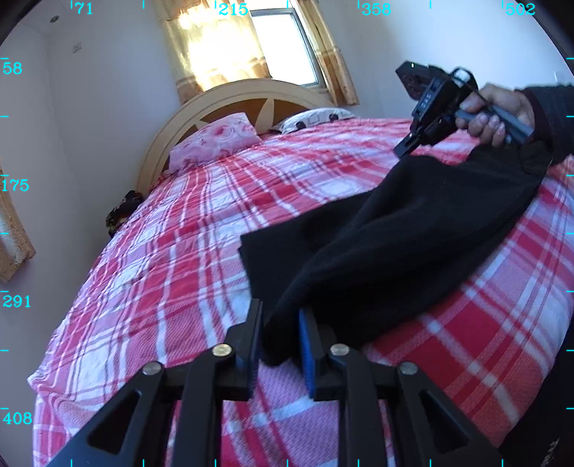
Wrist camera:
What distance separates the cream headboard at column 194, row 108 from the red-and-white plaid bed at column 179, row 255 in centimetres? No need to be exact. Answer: 165
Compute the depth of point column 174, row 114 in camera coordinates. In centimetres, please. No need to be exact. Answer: 142
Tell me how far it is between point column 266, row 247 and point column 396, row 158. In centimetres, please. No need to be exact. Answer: 36
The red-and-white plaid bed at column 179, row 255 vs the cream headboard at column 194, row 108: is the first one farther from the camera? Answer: No.
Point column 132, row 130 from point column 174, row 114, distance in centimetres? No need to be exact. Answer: 37
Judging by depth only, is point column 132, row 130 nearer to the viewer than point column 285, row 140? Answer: No.
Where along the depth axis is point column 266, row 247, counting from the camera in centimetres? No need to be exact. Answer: 17
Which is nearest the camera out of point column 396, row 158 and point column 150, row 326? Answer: point column 150, row 326
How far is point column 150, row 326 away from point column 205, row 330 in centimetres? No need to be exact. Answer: 6
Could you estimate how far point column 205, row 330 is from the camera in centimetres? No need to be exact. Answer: 14
